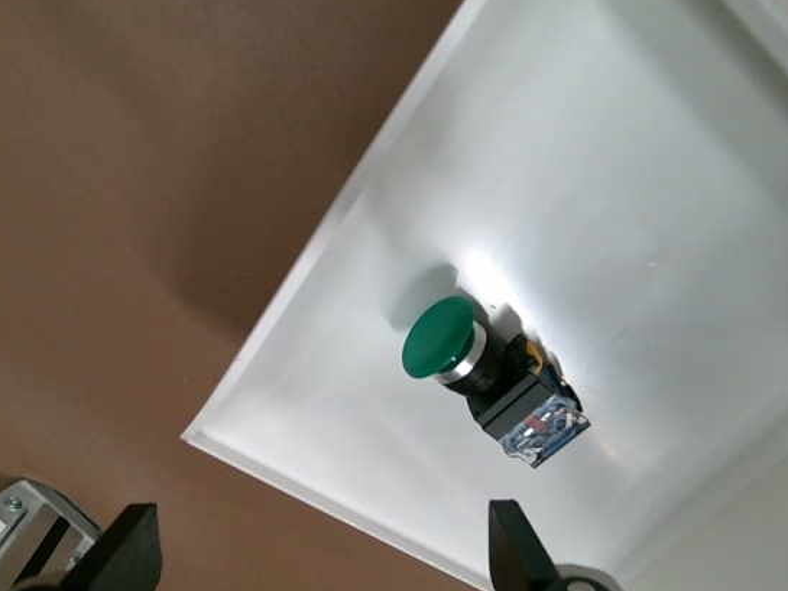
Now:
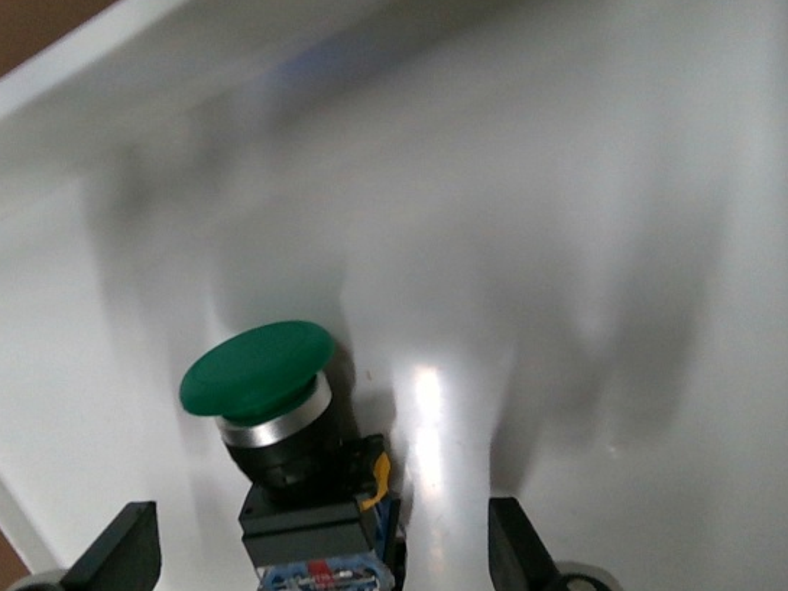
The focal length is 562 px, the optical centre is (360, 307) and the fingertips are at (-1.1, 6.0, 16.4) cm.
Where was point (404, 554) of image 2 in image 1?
[571, 389]
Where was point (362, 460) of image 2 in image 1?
[518, 352]
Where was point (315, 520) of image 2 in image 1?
[515, 395]
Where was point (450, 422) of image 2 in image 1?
[552, 305]
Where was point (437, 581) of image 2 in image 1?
[599, 395]
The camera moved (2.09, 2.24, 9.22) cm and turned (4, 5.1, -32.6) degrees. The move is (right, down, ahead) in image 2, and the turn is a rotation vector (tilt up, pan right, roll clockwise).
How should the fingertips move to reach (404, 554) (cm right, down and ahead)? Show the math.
Match in image 1: (571, 389)
Lens distortion: small
Without the rotation = (571, 389) rotated by (-4, -5.1, 32.6) degrees = (435, 512)
Parallax in y = 512 − 554 = -42 px
Pixels from centre = 512 − 307 = 205 px
Depth = (focal length × move down − pixels from centre × move ahead) / parallax = (562 × 2.24 − 205 × 9.22) / (-42) = (1258.88 − 1890.1) / (-42) = -631.22 / (-42) = 15.0 cm
Right of the camera = (x − centre x) × depth / focal length = (404 − 360) × 15.0 / 562 = 1.2 cm
Down from the camera = (y − centre y) × depth / focal length = (554 − 307) × 15.0 / 562 = 6.6 cm
Offset = (right, down, depth) − fingertips = (1.2, 6.6, 15.0) − (-1.1, 6.0, 16.4) = (2.3, 0.6, -1.4) cm
Between the fingers? maybe
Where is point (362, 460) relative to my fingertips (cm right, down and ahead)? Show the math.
Match in image 1: (518, 352)
Lens distortion: small
Without the rotation = (518, 352) rotated by (-4, -5.1, 32.6) degrees = (410, 453)
Parallax in x = 410 − 362 = 48 px
Pixels from centre = 410 − 360 = 50 px
Depth = (focal length × move right − pixels from centre × move ahead) / parallax = (562 × 2.09 − 50 × 9.22) / 48 = (1174.58 − 461) / 48 = 713.58 / 48 = 14.9 cm
Right of the camera = (x − centre x) × depth / focal length = (362 − 360) × 14.9 / 562 = 0.1 cm
Down from the camera = (y − centre y) × depth / focal length = (460 − 307) × 14.9 / 562 = 4.1 cm
Offset = (right, down, depth) − fingertips = (0.1, 4.1, 14.9) − (-1.1, 6.0, 16.4) = (1.2, -1.9, -1.5) cm
Between the fingers? no
